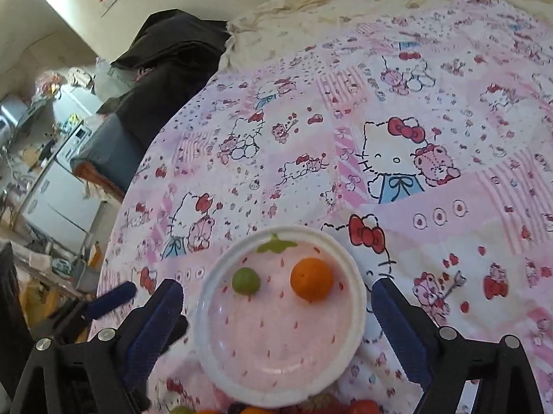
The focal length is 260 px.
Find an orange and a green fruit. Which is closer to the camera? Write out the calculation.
Orange: at (311, 279), depth ≈ 23.2 cm
Green fruit: at (246, 282), depth ≈ 27.9 cm
Comparison: 23.2 < 27.9
Closer to the camera: orange
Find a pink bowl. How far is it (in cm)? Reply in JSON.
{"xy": [271, 348], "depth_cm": 24.1}
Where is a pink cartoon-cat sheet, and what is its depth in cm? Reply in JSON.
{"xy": [451, 140], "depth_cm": 23.8}
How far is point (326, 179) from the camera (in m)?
0.31
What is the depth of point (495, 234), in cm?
16.6
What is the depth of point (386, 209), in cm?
24.4
